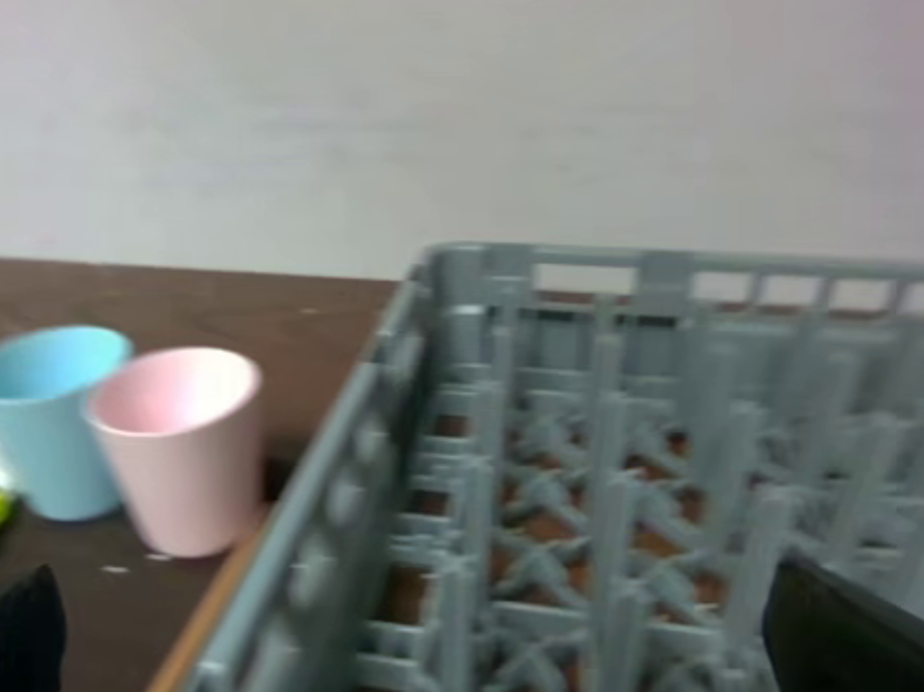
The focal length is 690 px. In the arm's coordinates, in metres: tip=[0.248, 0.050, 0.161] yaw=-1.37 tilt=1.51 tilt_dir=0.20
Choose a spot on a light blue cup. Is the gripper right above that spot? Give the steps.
Light blue cup: pixel (28, 380)
Spot straight below the gripper: below the picture
Gap right in the picture ~ -0.210 m
Gap up in the picture ~ 0.245 m
Picture right, in the arm's axes = (cos(yaw), sin(yaw)) = (cos(-1.37), sin(-1.37)) = (0.199, -0.980)
Picture up, in the arm's axes = (-sin(yaw), cos(yaw)) = (0.980, 0.199)
Move = gap right * picture right + gap up * picture up = -0.210 * (0.199, -0.980) + 0.245 * (0.980, 0.199) = (0.198, 0.255) m
New position = tip + move = (0.248, 0.050) + (0.198, 0.255) = (0.446, 0.305) m
Distance to move = sqrt(0.198**2 + 0.255**2) = 0.323 m
Lined up (within 0.02 m)? 0.323 >= 0.02, so no
